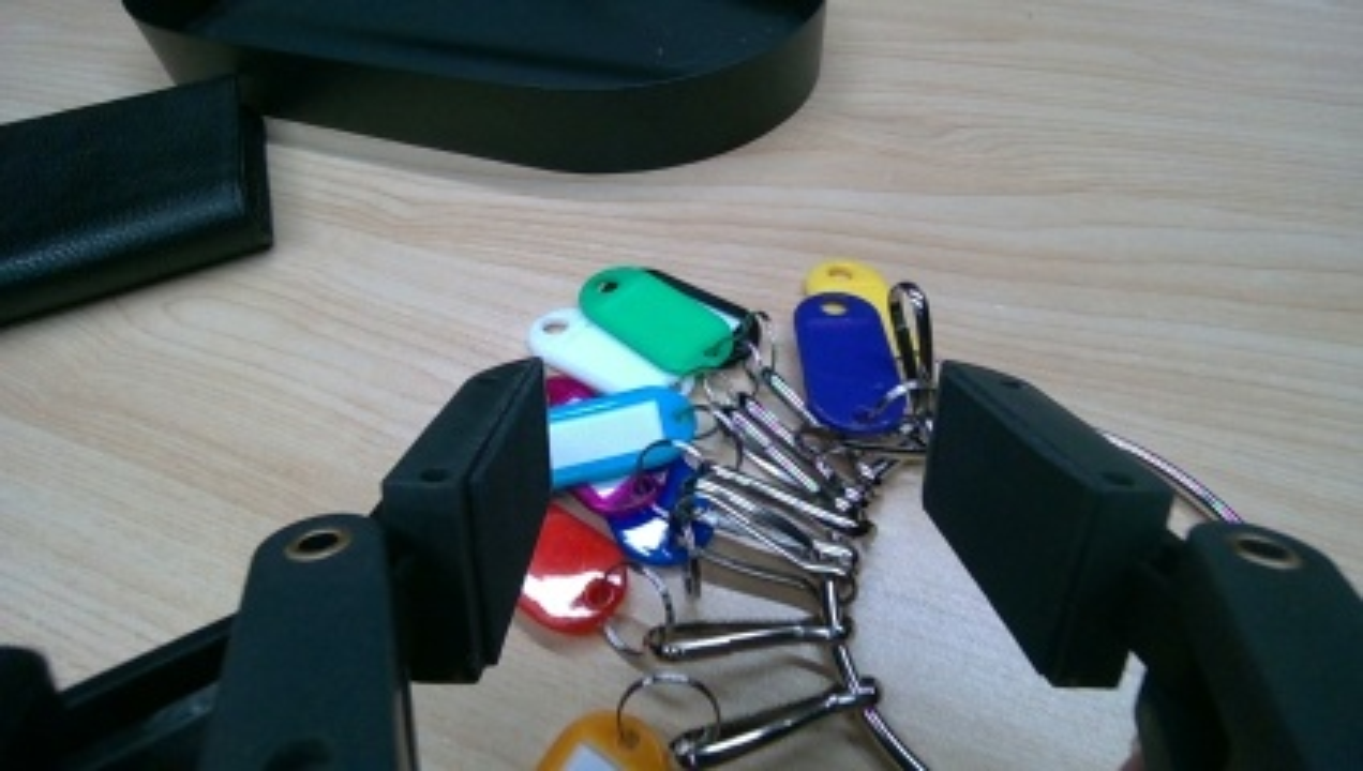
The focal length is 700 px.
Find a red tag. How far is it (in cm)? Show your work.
Location: (573, 586)
Edges: (561, 631), (593, 530)
Span in pixels = sqrt((593 - 561)^2 + (631 - 530)^2) = 106 px
Actual span: about 2.0 cm
Distance from the camera = focal length * actual span / span in pixels = 700 * 2.0 / 106 = 13.2 cm
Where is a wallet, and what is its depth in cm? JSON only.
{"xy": [133, 184], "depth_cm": 21.4}
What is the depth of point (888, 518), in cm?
14.7
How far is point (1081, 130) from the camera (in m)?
0.233
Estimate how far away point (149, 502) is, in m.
0.161
